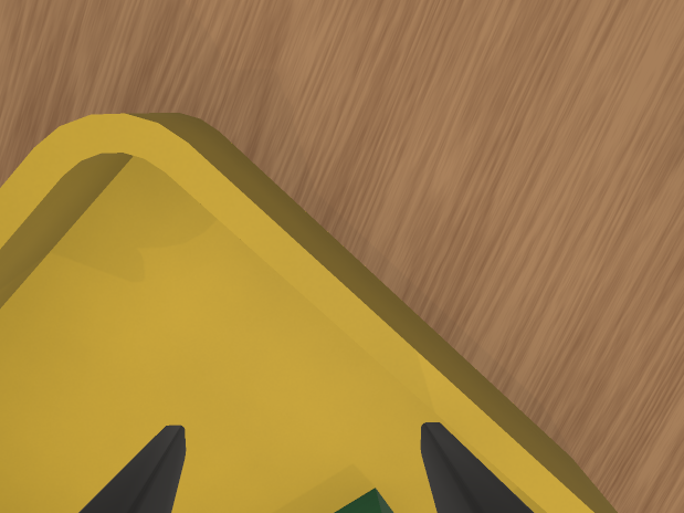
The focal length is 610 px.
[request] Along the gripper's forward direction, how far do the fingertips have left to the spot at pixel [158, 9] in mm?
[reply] about 62 millimetres
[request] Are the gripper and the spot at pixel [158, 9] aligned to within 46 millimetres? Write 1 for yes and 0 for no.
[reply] 0
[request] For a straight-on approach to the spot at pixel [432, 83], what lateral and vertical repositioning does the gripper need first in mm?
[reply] 37 millimetres right; 76 millimetres up
